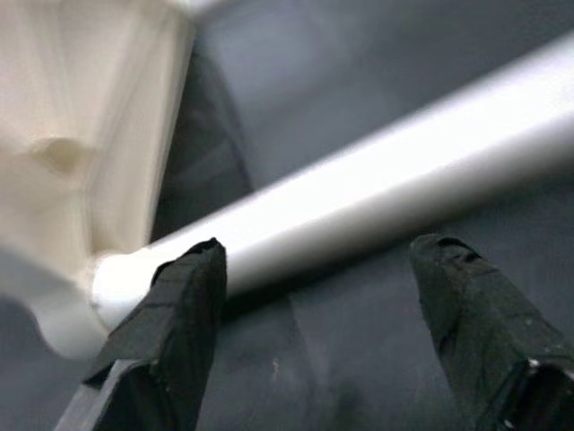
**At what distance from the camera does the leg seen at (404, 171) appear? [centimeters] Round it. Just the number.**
14

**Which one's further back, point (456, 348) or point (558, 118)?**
point (558, 118)

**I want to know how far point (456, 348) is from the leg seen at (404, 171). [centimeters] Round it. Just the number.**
8

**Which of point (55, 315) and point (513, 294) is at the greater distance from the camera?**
point (55, 315)

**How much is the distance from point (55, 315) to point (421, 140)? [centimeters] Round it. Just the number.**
19

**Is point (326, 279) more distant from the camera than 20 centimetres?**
no

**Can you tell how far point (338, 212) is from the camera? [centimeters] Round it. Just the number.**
15

